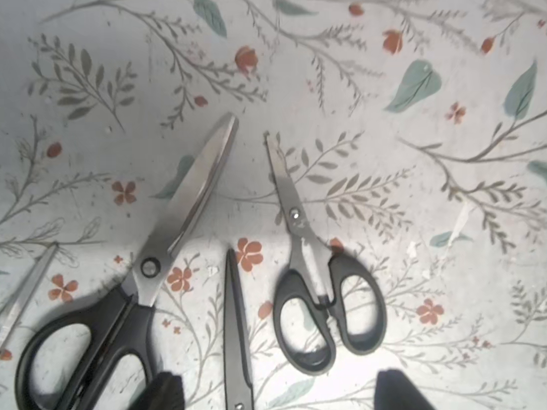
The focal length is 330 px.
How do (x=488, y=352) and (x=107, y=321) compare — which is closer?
(x=107, y=321)

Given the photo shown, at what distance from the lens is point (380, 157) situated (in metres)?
0.177

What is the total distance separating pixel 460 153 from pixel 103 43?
0.628ft

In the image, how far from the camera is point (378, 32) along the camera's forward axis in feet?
0.566

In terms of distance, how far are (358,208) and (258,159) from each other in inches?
2.30

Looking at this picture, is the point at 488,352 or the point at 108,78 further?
the point at 488,352

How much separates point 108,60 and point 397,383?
176 millimetres

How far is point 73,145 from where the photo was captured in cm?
16.6

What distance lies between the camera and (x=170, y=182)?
17.0 centimetres

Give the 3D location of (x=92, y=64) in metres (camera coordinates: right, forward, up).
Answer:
(-0.089, 0.164, 0.065)

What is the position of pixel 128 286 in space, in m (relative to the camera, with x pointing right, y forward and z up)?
(-0.072, 0.167, -0.038)

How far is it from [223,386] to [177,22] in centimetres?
17.7

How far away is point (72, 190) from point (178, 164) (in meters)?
0.054

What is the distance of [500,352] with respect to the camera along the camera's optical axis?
187 mm

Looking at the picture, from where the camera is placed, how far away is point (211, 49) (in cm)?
16.7

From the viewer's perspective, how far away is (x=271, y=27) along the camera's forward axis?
169 mm

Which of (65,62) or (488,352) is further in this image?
(488,352)

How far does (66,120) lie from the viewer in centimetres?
16.5

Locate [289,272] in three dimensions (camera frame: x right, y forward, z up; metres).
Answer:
(0.009, 0.173, -0.033)

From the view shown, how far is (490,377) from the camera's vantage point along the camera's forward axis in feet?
0.616

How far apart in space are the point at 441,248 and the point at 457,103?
0.240 feet
